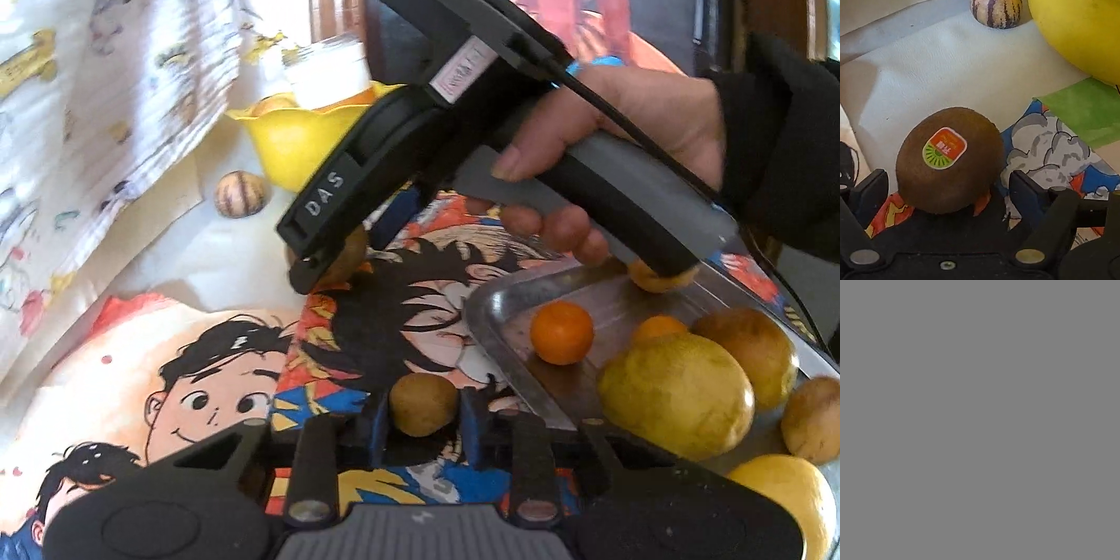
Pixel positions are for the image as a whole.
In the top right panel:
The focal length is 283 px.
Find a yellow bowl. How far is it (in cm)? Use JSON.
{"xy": [1118, 41], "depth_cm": 14.6}
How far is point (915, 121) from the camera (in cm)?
20.8
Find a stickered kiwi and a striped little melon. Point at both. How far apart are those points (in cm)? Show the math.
Stickered kiwi: pixel (948, 159), depth ≈ 13.3 cm
Striped little melon: pixel (996, 4), depth ≈ 23.7 cm
Offset in the image plane ≈ 12.5 cm
Depth offset = 23.7 − 13.3 = 10.4 cm
Distance = √(offset in the image plane² + depth offset²) = √(12.5² + 10.4²) = 16.3 cm
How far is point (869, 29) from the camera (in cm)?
25.2
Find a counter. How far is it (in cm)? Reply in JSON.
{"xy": [945, 78], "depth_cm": 23.1}
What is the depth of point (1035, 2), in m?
0.204
